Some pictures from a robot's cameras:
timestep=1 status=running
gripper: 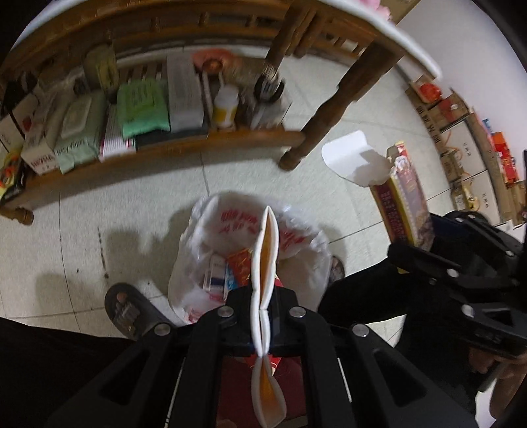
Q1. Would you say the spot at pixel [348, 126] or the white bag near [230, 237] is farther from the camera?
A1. The spot at pixel [348, 126].

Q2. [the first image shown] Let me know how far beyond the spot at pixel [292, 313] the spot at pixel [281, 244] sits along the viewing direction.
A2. 34 centimeters.

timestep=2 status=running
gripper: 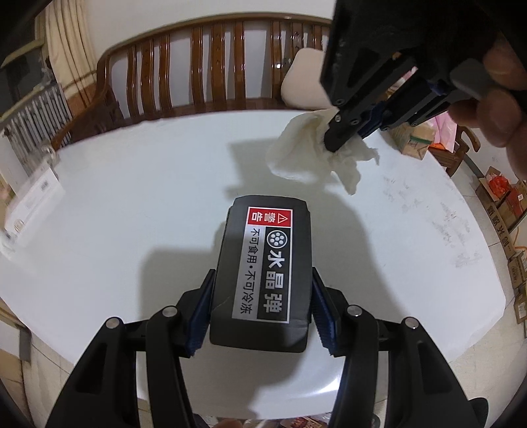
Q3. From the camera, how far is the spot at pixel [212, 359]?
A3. 12 centimeters.

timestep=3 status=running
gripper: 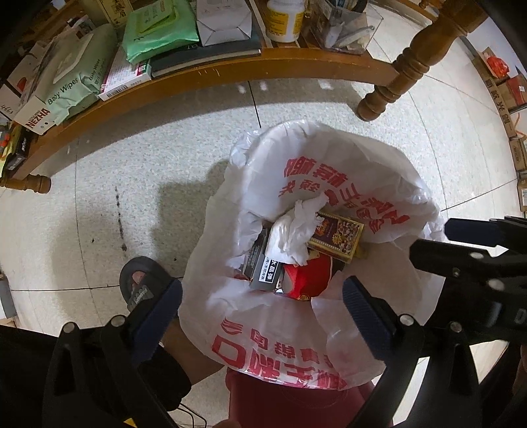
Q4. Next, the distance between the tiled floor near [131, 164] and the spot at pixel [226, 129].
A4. 22 centimeters.

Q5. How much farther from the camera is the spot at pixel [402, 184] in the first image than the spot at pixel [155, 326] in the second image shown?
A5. 4 centimeters.

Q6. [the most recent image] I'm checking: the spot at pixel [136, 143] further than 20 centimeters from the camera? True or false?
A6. True.

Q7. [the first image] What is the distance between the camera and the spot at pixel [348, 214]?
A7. 66 centimeters.

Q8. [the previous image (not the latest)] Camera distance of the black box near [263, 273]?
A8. 10 centimeters.

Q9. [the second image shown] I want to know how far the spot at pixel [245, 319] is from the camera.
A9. 8 centimeters.

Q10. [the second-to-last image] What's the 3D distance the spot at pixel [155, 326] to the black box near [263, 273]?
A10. 6 centimeters.

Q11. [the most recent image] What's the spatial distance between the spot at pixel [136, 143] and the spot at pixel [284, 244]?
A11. 38 centimeters.

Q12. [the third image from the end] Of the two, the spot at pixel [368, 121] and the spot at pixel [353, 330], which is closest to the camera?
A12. The spot at pixel [353, 330].

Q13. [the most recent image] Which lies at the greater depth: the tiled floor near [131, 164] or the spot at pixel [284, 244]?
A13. The tiled floor near [131, 164].

